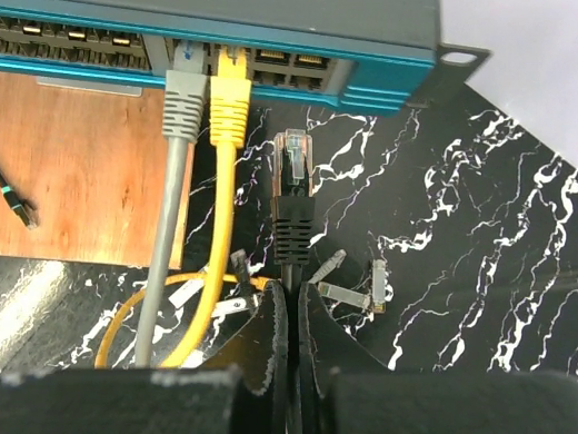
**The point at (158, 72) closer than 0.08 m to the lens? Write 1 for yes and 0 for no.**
0

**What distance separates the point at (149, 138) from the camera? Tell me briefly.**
Somewhere near 0.445 m.

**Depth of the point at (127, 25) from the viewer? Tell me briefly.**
0.136 m or so.

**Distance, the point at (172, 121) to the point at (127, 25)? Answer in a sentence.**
That's roughly 0.031 m.

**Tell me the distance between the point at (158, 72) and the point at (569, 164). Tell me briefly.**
Around 0.550 m.

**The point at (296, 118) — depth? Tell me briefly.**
0.490 m.

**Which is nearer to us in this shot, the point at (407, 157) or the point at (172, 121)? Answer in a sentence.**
I'd say the point at (172, 121).

